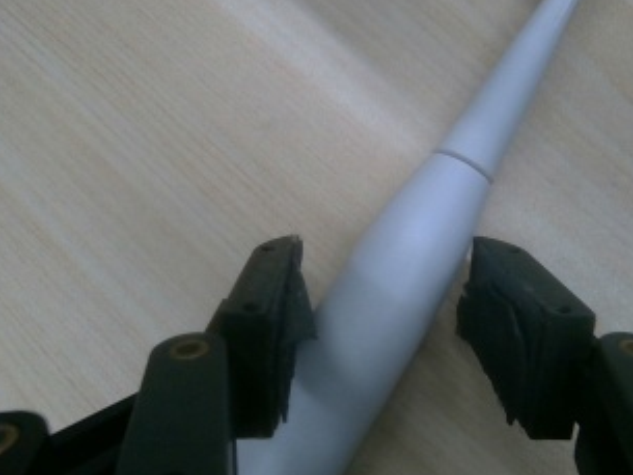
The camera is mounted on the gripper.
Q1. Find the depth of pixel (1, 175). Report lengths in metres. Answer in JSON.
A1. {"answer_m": 0.138}

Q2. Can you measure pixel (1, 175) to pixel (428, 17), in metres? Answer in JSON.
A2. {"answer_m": 0.133}

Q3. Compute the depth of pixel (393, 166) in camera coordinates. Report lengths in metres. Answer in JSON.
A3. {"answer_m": 0.121}

